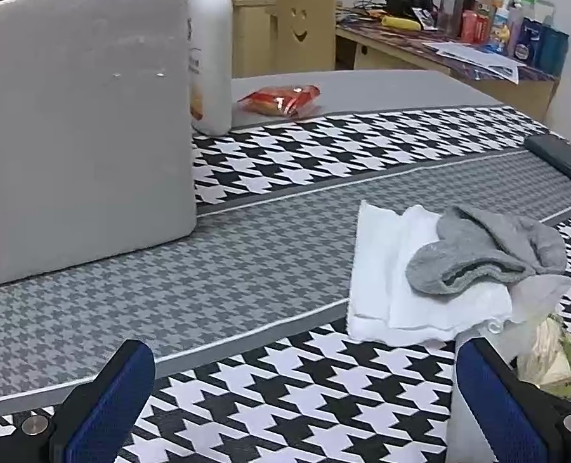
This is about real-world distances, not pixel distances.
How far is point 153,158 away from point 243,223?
0.082 meters

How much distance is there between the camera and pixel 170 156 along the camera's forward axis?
8.05 inches

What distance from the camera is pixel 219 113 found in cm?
35.1

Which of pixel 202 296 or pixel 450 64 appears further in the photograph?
pixel 450 64

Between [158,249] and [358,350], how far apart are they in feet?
0.441

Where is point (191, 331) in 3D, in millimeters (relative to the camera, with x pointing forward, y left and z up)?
(190, 48, -51)

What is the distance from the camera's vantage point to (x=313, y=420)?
15.5 cm

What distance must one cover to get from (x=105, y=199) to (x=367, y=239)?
158 mm

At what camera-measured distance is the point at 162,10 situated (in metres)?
0.154

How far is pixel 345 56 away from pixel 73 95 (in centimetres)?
109.4

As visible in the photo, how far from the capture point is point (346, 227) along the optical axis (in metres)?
0.263

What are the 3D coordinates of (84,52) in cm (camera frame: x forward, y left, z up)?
(15.0, 9.4, 8.3)

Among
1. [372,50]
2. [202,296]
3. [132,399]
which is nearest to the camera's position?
[132,399]

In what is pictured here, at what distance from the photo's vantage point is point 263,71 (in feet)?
5.955

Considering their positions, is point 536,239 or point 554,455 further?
point 536,239

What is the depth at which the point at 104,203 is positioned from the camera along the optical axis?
0.666 feet

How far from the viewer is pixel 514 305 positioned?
0.170m

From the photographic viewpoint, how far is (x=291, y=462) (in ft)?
0.458

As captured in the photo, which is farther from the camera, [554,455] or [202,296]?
[202,296]

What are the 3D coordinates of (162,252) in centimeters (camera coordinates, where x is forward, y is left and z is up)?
(23.5, 7.7, -1.3)

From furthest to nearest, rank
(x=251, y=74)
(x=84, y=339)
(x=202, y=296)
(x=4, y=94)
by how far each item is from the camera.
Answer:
(x=251, y=74) > (x=202, y=296) > (x=84, y=339) > (x=4, y=94)

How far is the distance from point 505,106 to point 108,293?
23.94 inches

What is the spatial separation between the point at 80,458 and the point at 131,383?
0.031 meters
